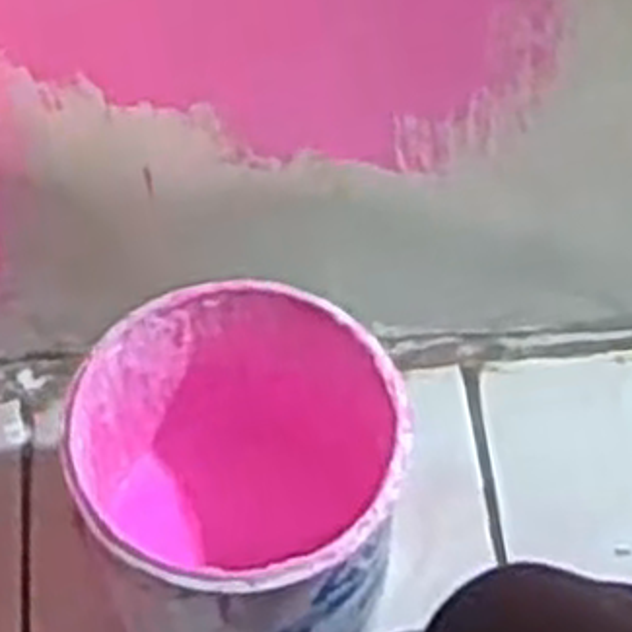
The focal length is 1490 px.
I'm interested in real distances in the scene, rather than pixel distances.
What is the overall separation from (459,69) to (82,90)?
0.640ft

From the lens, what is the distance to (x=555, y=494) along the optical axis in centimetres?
94.3

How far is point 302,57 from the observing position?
2.502ft

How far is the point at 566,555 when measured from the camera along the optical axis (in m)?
0.923

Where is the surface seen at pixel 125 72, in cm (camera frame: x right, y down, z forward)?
(-9.8, -12.4, 76.1)

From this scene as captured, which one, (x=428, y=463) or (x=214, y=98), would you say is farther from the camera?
(x=428, y=463)

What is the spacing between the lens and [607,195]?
0.883 metres

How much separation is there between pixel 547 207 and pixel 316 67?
195mm

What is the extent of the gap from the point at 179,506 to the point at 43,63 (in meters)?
0.277

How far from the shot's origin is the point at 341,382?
2.641ft

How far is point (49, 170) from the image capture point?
0.825 meters

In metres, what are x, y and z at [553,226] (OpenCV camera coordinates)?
(0.142, -0.054, 0.908)

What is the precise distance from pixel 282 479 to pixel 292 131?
19.3 cm

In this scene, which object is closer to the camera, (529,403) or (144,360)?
(144,360)

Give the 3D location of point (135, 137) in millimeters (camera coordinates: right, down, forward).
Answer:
(-98, -96, 801)

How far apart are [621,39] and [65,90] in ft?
0.938

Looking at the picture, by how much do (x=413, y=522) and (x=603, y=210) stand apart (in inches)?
8.65

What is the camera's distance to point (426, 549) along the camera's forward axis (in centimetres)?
91.5

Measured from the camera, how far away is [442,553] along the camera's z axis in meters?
0.914

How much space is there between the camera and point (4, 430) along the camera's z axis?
93.9cm
